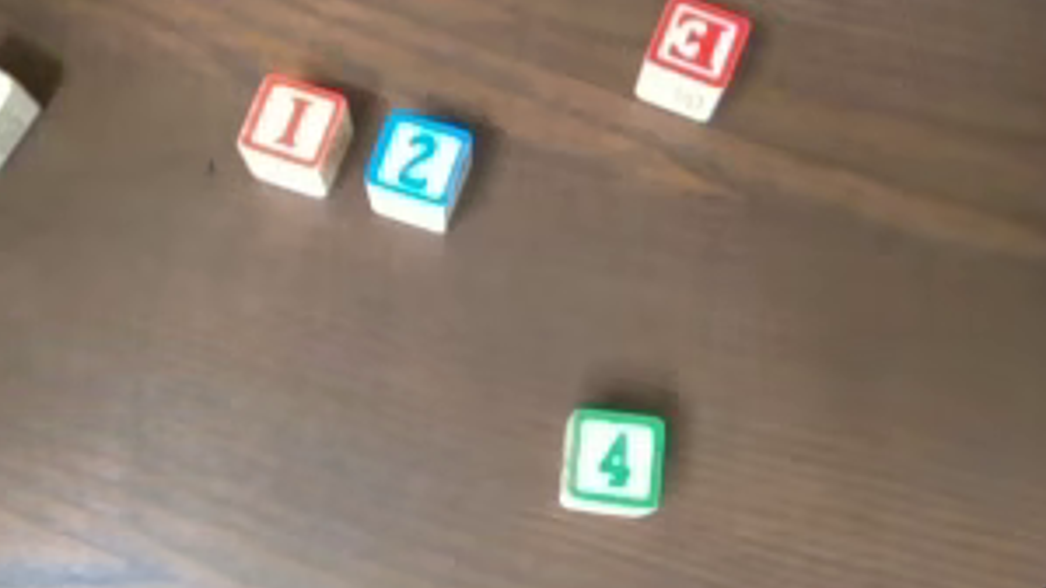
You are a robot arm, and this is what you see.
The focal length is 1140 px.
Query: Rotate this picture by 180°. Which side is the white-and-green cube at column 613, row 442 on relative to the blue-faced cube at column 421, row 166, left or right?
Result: left
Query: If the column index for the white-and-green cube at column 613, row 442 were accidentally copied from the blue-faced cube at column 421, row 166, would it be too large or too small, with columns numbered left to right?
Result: too small
